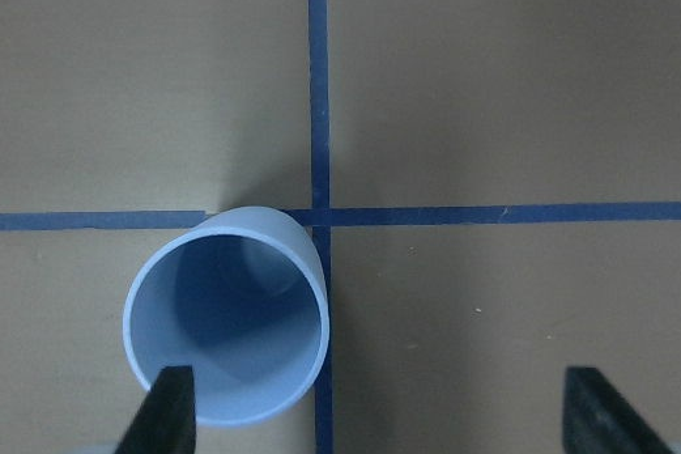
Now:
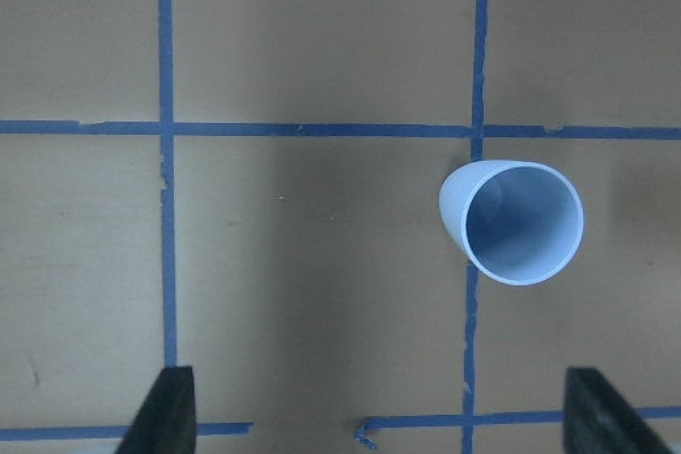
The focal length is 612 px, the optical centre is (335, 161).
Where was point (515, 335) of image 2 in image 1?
out of view
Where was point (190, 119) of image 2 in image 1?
[353, 204]
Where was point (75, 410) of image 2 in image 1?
out of view
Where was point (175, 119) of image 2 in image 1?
[333, 205]
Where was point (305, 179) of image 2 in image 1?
[512, 283]
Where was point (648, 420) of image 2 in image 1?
out of view
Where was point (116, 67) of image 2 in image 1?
[254, 137]
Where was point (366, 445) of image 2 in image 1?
out of view
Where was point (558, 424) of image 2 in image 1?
out of view
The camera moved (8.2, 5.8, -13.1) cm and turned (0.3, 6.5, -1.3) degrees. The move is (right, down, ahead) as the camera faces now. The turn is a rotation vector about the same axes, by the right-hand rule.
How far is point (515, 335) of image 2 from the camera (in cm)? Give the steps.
In image 1: out of view, so can't triangulate
Estimated depth ≈ 51.5 cm
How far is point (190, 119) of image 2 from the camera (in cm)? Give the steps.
In image 1: (353, 204)
Lens distortion: small
Corrected for the turn = (353, 204) rotated by (-0.3, -6.5, 1.3) degrees = (282, 207)
Parallax in x = 282 - 190 = 92 px
Pixels from centre = 282 - 335 = -53 px
Depth = (focal length · move right - pixels from centre · move ahead) / parallax = (612 · 8.2 - (-53) · (-13.1)) / 92 = (5018.4 - 694.3) / 92 = 4324.1 / 92 = 47.0 cm
